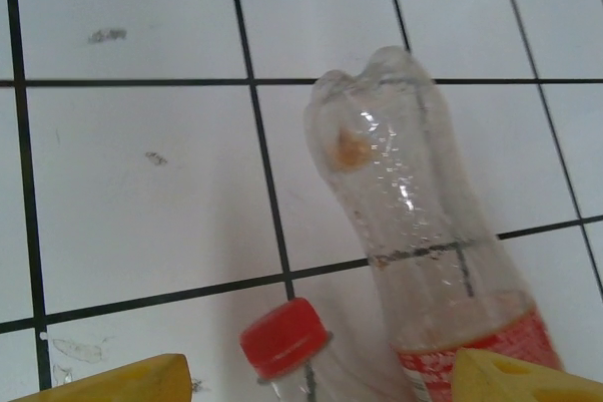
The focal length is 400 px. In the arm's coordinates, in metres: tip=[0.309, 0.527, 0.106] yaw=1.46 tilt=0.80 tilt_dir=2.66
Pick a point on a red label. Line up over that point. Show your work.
Red label: at (524, 341)
Where the gripper would land: (274, 362)
Offset right in the image ≈ 0.088 m
Offset up in the image ≈ 0.005 m
Image right, in the arm's axes = (cos(yaw), sin(yaw)) = (cos(1.46), sin(1.46)) = (0.111, 0.994)
Image up, in the arm's axes = (-sin(yaw), cos(yaw)) = (-0.994, 0.111)
Move = offset right * image right + offset up * image up = 0.088 * (0.111, 0.994) + 0.005 * (-0.994, 0.111) = (0.005, 0.088) m
Target = tip + move = (0.309, 0.527) + (0.005, 0.088) = (0.314, 0.615) m
Distance to move = sqrt(0.005^2 + 0.088^2) = 0.088 m
Lined up to begin with (within 0.02 m)? 0.088 >= 0.02, so no
